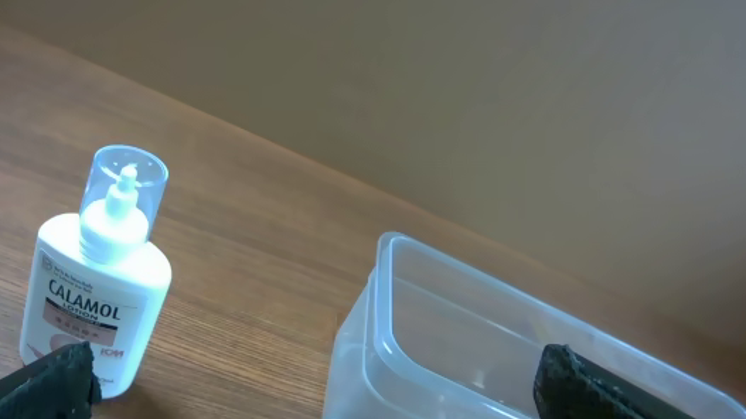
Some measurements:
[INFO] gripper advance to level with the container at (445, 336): 0.212 m.
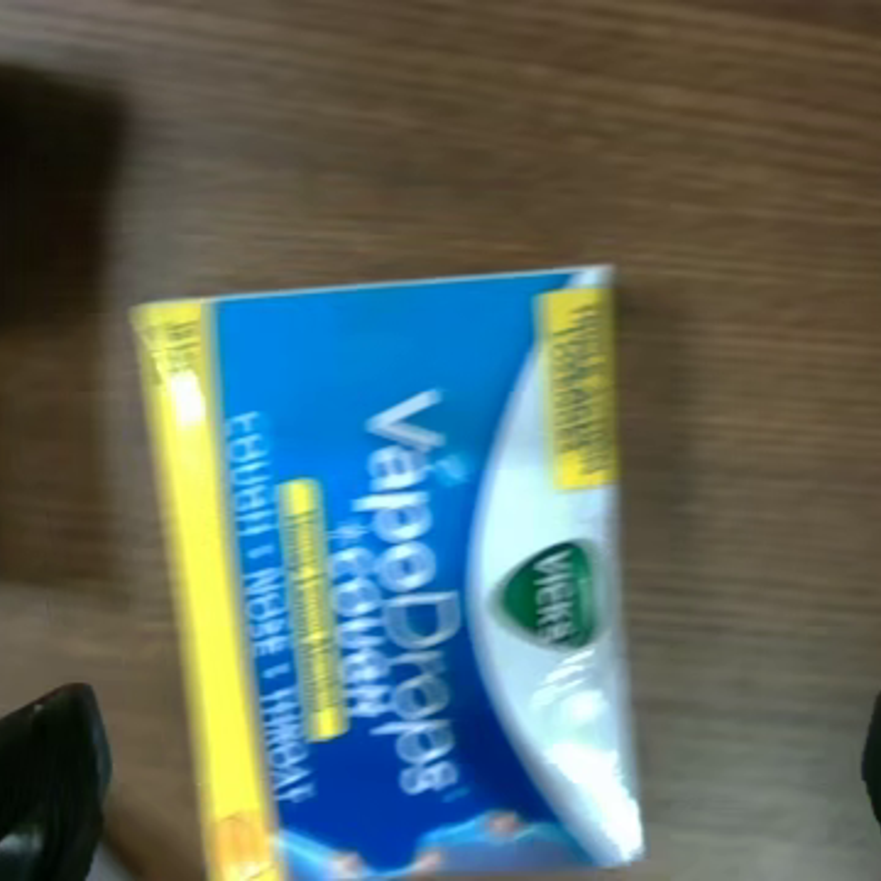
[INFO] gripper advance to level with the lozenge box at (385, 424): 0.052 m.
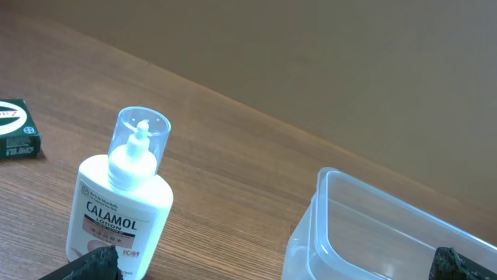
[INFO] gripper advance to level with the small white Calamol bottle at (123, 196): 0.090 m.
